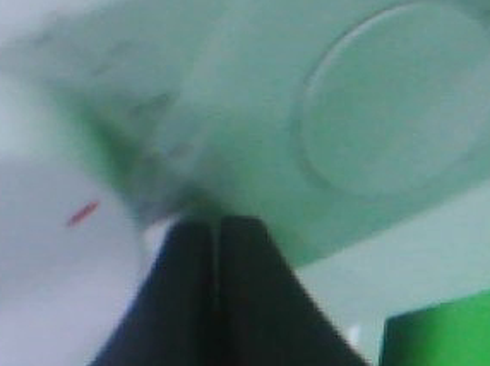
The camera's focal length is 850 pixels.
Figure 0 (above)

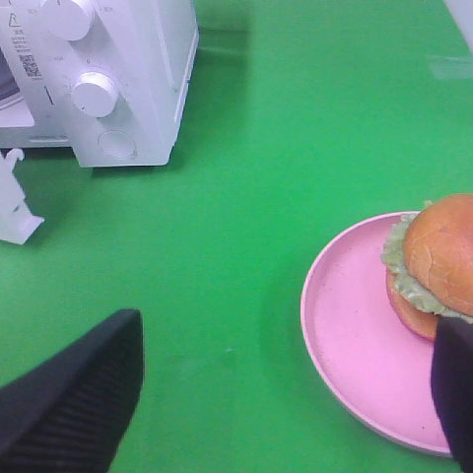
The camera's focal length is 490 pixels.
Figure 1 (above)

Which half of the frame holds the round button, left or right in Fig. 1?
left
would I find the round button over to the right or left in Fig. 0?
right
